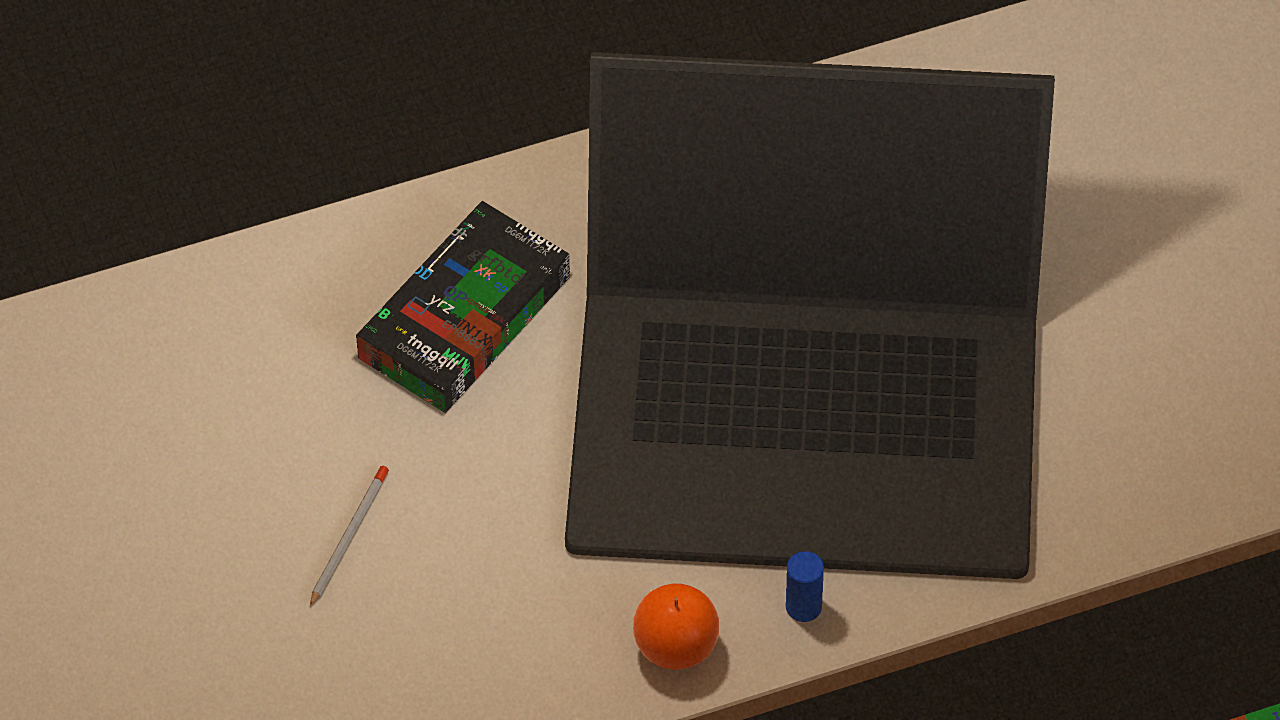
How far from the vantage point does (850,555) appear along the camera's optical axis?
371.0 centimetres

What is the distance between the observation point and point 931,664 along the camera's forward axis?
4.480 meters

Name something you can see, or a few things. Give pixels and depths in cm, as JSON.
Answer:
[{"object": "box", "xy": [463, 306], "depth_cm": 381.4}, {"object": "cylinder", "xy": [804, 586], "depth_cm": 364.8}]

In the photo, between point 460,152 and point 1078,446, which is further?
point 460,152

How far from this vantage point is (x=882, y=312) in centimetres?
383.5

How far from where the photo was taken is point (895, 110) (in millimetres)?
3734

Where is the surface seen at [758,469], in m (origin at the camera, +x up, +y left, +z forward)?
(-0.084, -0.091, 3.754)

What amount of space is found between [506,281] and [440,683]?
0.349 m

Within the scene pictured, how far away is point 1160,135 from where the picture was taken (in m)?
3.945

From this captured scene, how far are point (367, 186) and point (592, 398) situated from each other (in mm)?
1042

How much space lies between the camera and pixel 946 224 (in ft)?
12.427

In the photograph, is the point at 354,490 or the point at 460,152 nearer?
the point at 354,490

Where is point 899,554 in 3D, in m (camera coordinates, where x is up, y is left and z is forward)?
(-0.148, -0.198, 3.710)

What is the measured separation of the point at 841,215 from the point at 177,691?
633mm

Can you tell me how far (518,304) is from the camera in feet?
12.515

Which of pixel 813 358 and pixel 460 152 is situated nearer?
pixel 813 358

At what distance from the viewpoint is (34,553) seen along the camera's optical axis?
3731 mm

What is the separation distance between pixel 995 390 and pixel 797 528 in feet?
0.659
